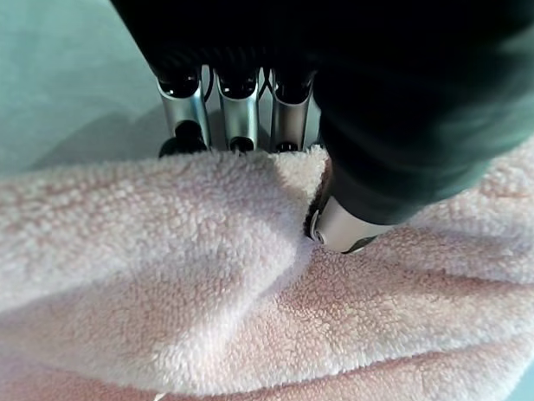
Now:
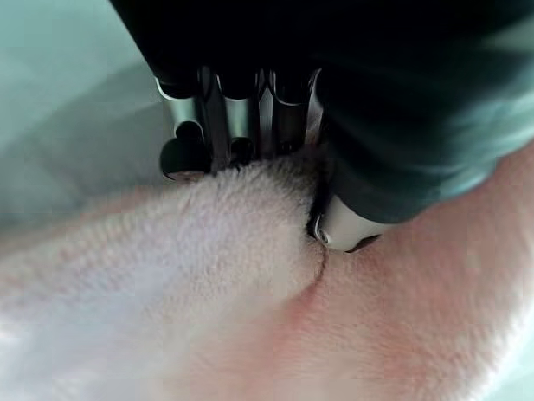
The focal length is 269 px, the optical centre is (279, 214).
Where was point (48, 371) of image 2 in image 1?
out of view
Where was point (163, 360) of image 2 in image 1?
out of view
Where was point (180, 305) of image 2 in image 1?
out of view
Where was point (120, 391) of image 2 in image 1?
out of view
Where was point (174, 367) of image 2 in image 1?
out of view
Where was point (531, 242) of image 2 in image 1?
out of view
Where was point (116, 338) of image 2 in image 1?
out of view
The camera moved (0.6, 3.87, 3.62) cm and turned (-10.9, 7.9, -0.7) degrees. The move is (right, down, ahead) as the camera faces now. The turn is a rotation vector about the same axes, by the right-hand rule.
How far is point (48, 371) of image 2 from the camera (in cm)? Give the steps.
Same point in image 1: out of view, so can't triangulate
Estimated depth ≈ 11.4 cm
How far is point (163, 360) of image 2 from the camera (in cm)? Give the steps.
Same point in image 1: out of view, so can't triangulate
Estimated depth ≈ 12.7 cm
